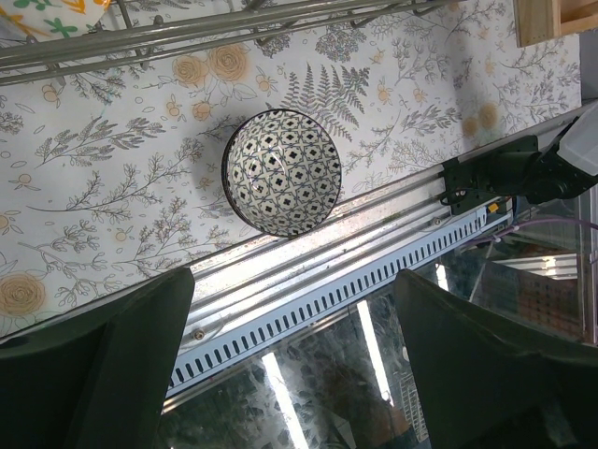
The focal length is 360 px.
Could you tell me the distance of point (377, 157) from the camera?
1.508ft

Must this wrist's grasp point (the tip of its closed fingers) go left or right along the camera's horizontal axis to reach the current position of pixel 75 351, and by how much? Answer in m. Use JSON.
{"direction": "left", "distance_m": 0.042}

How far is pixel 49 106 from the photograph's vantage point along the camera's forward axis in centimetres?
30.6

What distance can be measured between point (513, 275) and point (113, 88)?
25.59 inches

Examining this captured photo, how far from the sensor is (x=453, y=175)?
1.668 feet

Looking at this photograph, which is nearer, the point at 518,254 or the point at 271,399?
the point at 271,399

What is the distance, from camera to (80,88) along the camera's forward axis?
12.35 inches

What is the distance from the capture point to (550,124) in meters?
0.600

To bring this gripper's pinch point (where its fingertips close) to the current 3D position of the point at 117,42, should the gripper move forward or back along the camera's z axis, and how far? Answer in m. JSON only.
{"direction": "forward", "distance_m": 0.041}

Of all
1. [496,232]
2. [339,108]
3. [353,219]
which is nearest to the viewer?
[339,108]

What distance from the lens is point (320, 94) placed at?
1.350ft

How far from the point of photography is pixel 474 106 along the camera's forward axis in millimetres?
518

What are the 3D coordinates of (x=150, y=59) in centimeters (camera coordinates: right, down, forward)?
(-13.8, -15.6, 33.0)

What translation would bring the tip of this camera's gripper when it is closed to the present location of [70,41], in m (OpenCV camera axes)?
(-0.111, -0.112, 0.029)

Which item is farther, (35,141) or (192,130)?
(192,130)

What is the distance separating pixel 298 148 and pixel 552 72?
510 millimetres

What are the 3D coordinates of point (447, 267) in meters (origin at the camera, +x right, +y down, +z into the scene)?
(0.220, 0.058, 0.547)

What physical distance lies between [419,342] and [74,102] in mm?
339

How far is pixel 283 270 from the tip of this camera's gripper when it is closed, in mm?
280

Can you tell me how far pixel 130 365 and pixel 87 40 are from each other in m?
0.168

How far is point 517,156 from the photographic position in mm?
497

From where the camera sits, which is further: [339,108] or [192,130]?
[339,108]

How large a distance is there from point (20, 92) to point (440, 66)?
0.468 m

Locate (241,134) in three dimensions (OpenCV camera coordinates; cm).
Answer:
(-5.0, -8.0, 30.5)

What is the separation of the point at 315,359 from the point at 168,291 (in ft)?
1.235

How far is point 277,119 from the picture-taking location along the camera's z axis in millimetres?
320

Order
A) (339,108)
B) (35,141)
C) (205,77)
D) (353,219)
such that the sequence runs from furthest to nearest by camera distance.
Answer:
(353,219) → (339,108) → (205,77) → (35,141)
